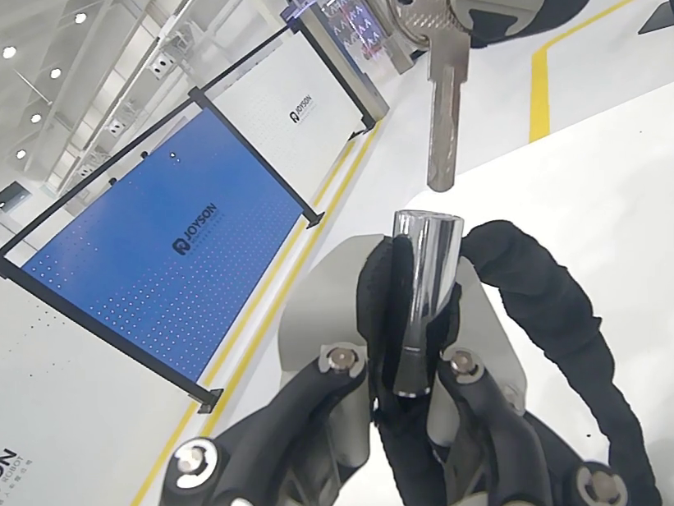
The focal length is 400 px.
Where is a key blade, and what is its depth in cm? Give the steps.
Pixel: (443, 117)
Edges: (445, 191), (449, 29)
Apparent span = √((449 − 445)² + (191 − 29)²) = 162 px
Real span ≈ 3.8 cm
Distance from the camera = focal length × real span ÷ apparent span = 400 × 3.8 ÷ 162 = 9.4 cm
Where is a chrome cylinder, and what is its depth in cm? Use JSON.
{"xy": [426, 291], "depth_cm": 10.7}
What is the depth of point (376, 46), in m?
4.647
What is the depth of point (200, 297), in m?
2.200
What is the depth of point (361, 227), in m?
2.421
